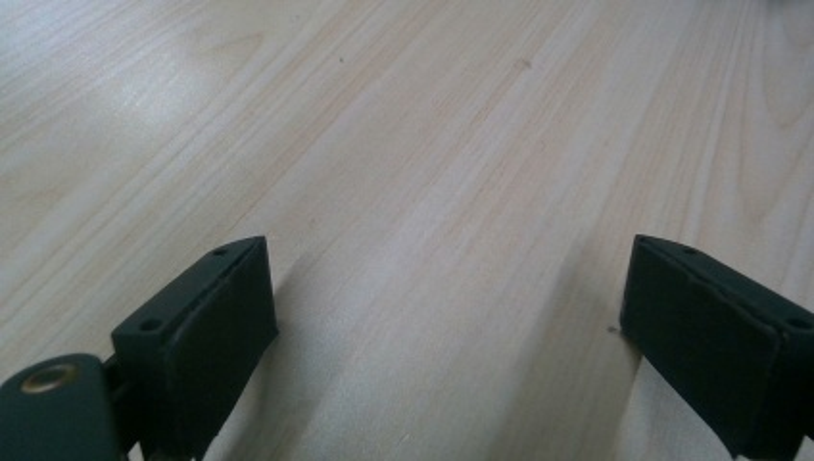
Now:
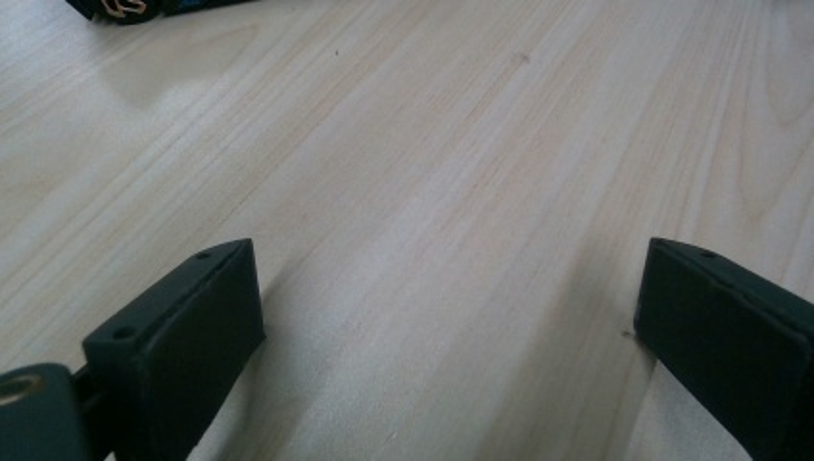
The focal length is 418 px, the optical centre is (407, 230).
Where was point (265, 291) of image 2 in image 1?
[277, 293]
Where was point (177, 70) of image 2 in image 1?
[184, 78]
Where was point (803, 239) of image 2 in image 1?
[803, 238]
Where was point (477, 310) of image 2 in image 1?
[485, 312]
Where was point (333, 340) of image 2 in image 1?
[344, 344]
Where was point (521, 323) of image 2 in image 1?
[529, 324]
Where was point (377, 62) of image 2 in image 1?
[381, 69]
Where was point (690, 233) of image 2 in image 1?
[692, 234]
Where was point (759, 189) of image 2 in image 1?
[759, 190]
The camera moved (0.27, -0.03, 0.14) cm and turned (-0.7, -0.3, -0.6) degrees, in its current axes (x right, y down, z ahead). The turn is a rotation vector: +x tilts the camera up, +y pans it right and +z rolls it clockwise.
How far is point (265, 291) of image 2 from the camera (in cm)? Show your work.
In image 1: (277, 293)
Lens distortion: small
With the camera's turn undone = (277, 293) rotated by (0.7, 0.3, 0.6) degrees = (279, 286)
Parallax in x = 279 − 265 = 14 px
Pixels from centre = 279 − 407 = -128 px
Depth = (focal length × move right − pixels from centre × move ahead) / parallax = (418 × 0.27 − (-128) × 0.14) / 14 = (112.86 − (-17.92)) / 14 = 130.78 / 14 = 9.3 cm
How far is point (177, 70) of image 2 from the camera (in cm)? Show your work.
In image 1: (184, 78)
Lens distortion: small
With the camera's turn undone = (184, 78) rotated by (0.7, 0.3, 0.6) degrees = (187, 70)
Parallax in x = 187 − 177 = 10 px
Pixels from centre = 187 − 407 = -220 px
Depth = (focal length × move right − pixels from centre × move ahead) / parallax = (418 × 0.27 − (-220) × 0.14) / 10 = (112.86 − (-30.8)) / 10 = 143.66 / 10 = 14.4 cm
